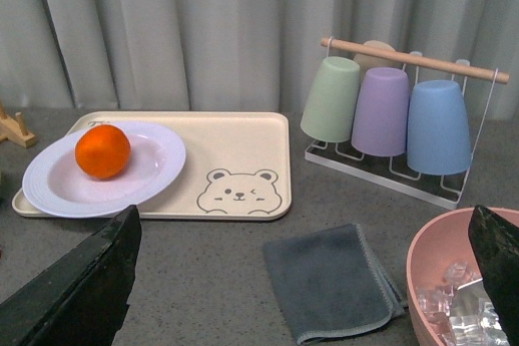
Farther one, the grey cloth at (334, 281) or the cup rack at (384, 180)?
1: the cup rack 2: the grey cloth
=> 1
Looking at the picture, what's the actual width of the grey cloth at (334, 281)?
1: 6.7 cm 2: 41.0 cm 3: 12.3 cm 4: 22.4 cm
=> 3
